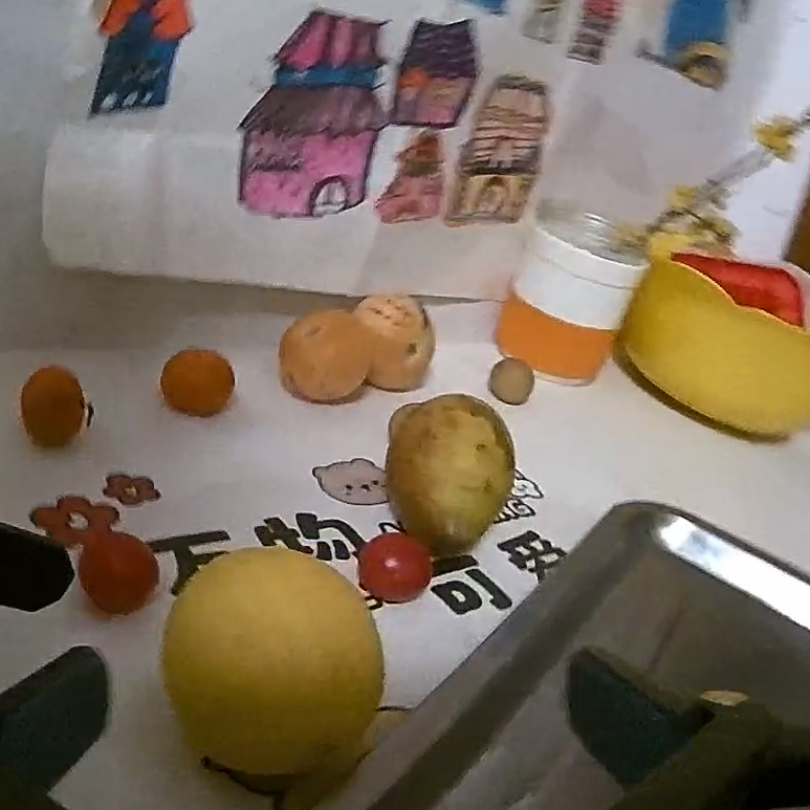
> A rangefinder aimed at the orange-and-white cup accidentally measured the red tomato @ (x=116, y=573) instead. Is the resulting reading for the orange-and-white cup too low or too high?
too low
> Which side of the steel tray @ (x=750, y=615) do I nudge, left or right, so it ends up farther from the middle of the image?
left
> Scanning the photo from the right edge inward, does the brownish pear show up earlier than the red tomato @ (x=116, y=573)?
yes
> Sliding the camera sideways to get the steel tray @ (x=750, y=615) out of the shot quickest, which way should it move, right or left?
left
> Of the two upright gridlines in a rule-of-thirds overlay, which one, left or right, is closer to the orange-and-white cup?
right
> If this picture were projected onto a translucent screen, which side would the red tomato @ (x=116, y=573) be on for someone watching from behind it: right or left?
right
